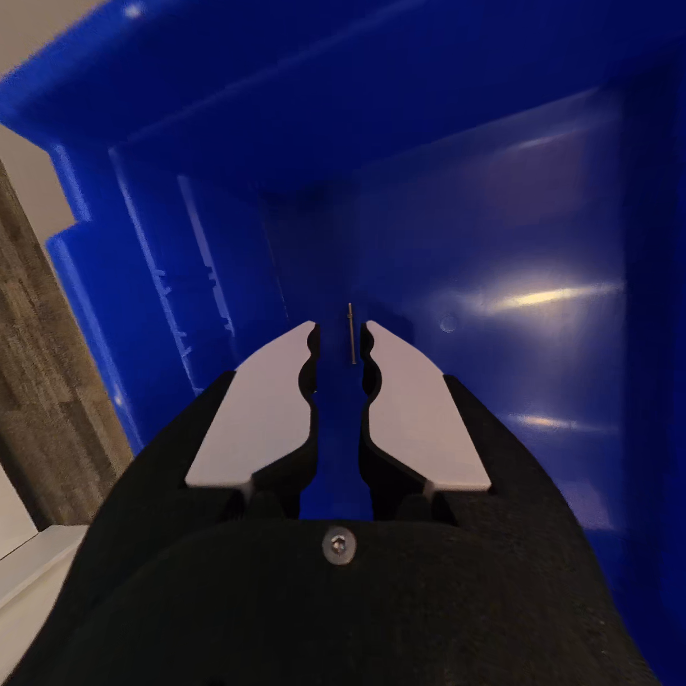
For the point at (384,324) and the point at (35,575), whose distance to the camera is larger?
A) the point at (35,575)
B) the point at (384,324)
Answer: A) the point at (35,575)
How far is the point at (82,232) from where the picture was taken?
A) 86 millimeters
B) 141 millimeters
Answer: A) 86 millimeters
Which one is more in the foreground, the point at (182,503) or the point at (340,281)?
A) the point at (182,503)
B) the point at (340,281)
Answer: A) the point at (182,503)
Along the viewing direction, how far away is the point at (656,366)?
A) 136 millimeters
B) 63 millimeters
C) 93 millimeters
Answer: A) 136 millimeters
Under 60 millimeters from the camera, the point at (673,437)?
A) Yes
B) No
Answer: B) No
